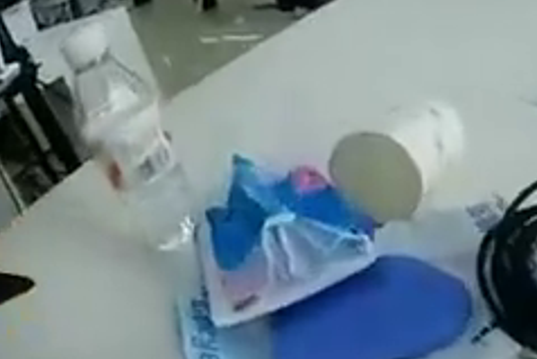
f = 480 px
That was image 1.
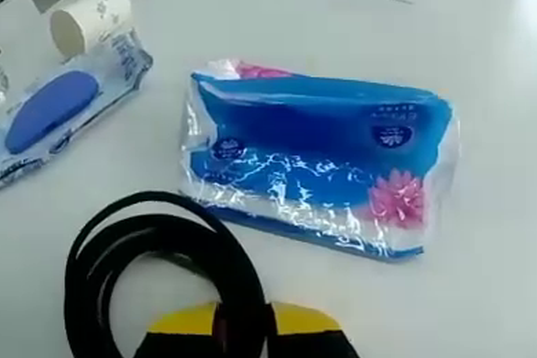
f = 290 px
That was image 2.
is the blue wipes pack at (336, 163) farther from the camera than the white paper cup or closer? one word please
closer
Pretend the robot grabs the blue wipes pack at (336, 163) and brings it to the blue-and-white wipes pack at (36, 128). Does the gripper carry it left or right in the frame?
left
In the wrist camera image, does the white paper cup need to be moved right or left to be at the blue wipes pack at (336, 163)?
right
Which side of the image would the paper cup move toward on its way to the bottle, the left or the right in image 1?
left
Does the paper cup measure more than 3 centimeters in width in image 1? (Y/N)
Y
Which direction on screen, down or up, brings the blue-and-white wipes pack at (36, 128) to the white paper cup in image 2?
up
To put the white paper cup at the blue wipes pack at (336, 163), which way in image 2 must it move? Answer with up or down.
down
